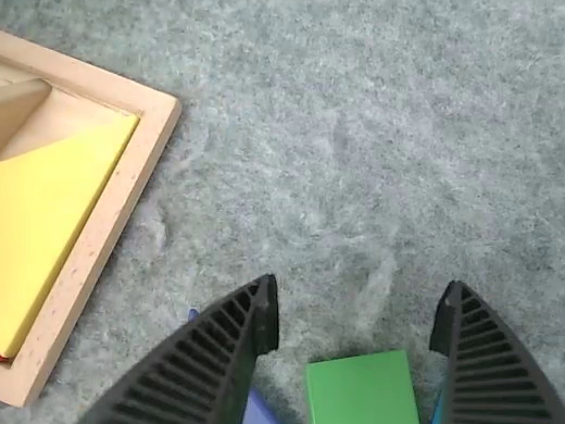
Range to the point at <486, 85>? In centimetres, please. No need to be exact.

21

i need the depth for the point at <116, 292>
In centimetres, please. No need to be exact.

19

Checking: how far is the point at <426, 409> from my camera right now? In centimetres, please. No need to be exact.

18

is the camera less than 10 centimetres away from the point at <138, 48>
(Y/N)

N

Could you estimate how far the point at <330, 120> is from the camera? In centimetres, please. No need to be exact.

21

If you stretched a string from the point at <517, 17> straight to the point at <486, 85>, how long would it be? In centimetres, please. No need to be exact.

4

